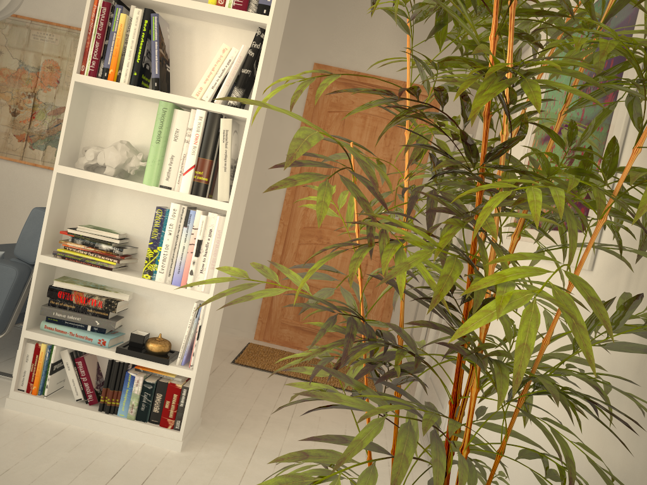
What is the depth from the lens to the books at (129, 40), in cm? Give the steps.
Edge pixels: (137, 8), (122, 82)
Physical size across the line of sight ~ 30.6 cm
Size in pixels = sqrt((137 - 122)**2 + (82 - 8)**2) = 76 px
Focal length ~ 560 px
Distance from the camera = focal length * physical size / size in pixels = 560 * 30.6 / 76 = 225.5 cm
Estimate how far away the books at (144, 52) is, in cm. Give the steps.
Edge pixels: (152, 10), (137, 86)
Physical size across the line of sight ~ 30.8 cm
Size in pixels = sqrt((152 - 137)**2 + (86 - 10)**2) = 77 px
Distance from the camera = focal length * physical size / size in pixels = 560 * 30.8 / 77 = 224.0 cm
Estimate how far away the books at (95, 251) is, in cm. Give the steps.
Edge pixels: (59, 243), (131, 257)
Physical size across the line of sight ~ 29.9 cm
Size in pixels = sqrt((131 - 59)**2 + (257 - 243)**2) = 73 px
Distance from the camera = focal length * physical size / size in pixels = 560 * 29.9 / 73 = 229.4 cm
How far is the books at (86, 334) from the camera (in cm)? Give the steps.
Edge pixels: (40, 328), (123, 341)
Physical size across the line of sight ~ 34.6 cm
Size in pixels = sqrt((123 - 40)**2 + (341 - 328)**2) = 84 px
Distance from the camera = focal length * physical size / size in pixels = 560 * 34.6 / 84 = 230.7 cm
